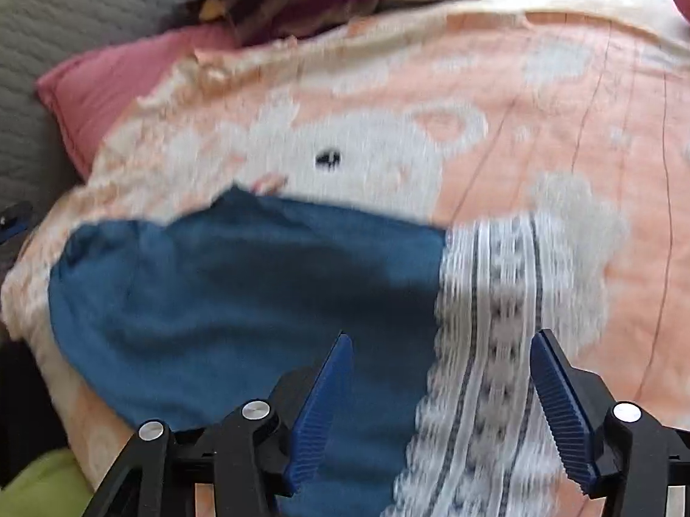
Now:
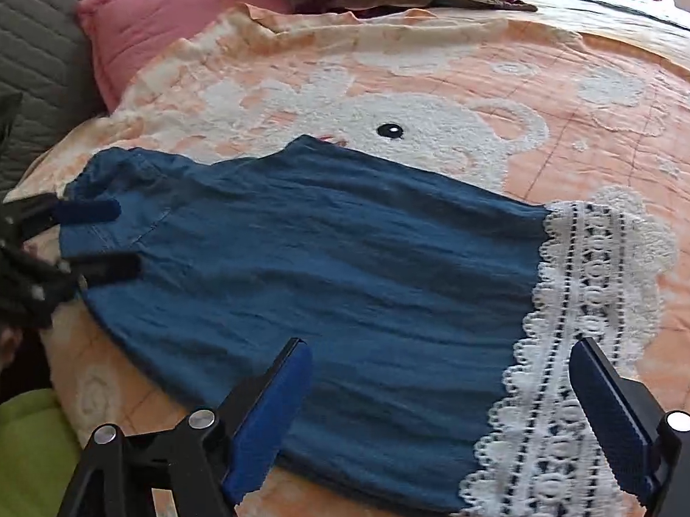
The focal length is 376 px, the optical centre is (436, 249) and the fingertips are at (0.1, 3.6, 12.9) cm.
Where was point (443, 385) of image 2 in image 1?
[362, 421]
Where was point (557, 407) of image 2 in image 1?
[472, 441]
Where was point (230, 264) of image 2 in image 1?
[185, 324]
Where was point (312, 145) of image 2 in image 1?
[240, 195]
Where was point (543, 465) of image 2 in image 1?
[457, 500]
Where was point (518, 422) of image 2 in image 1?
[435, 458]
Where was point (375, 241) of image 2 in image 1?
[304, 283]
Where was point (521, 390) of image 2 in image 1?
[435, 423]
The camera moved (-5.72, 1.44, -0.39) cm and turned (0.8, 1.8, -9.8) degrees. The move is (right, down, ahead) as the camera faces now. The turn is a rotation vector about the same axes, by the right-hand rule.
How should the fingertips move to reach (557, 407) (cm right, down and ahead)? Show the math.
Match in image 1: (472, 441)
Lens distortion: too large to triangulate
Estimated depth ≈ 15.4 cm
Right of the camera ≈ 5.5 cm
Down from the camera ≈ 7.2 cm
Offset = (right, down, depth) - fingertips = (5.5, 7.2, 15.4) - (0.1, 3.6, 12.9) = (5.4, 3.6, 2.5) cm
Between the fingers? no
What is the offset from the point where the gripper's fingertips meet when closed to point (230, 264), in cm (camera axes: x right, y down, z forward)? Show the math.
Match in image 1: (185, 324)
Lens distortion: too large to triangulate
Estimated depth ≈ 21.8 cm
Right of the camera ≈ -13.4 cm
Down from the camera ≈ 1.0 cm
Offset = (right, down, depth) - fingertips = (-13.4, 1.0, 21.8) - (0.1, 3.6, 12.9) = (-13.5, -2.6, 8.9) cm
Between the fingers? no
